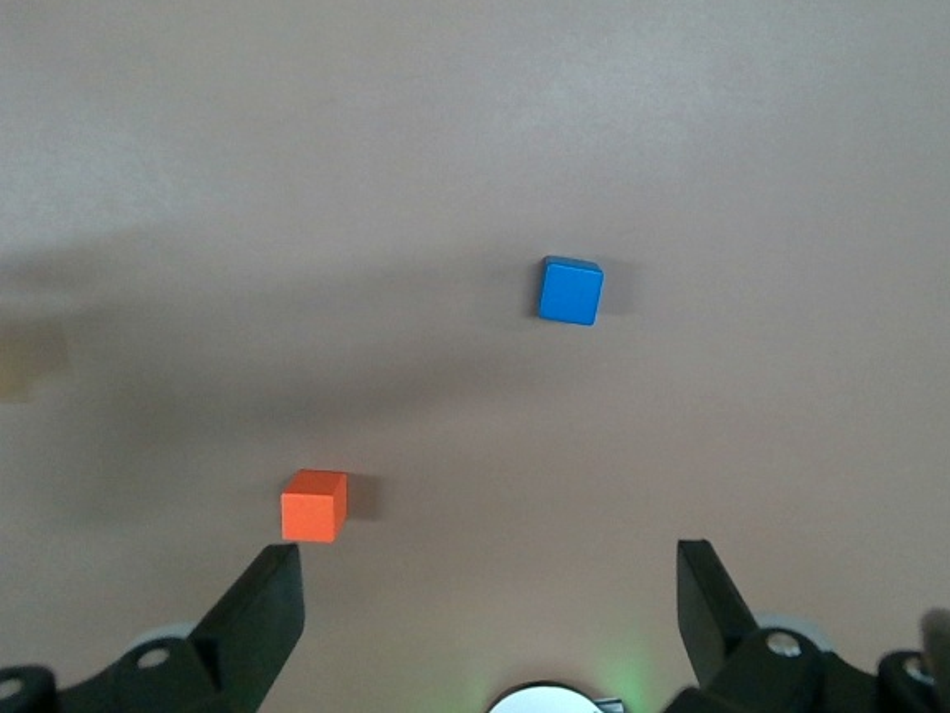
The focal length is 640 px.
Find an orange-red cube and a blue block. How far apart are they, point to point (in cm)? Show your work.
Orange-red cube: pixel (317, 494), depth ≈ 60.5 cm
Blue block: pixel (569, 299), depth ≈ 55.8 cm
Gap across the image ≈ 30.0 cm
Depth gap = 60.5 − 55.8 = 4.7 cm
Total distance = √(gap across the image² + depth gap²) = √(30.0² + 4.7²) = 30.4 cm
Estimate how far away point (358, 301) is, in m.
0.61
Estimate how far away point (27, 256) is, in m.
0.59
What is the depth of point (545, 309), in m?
0.56
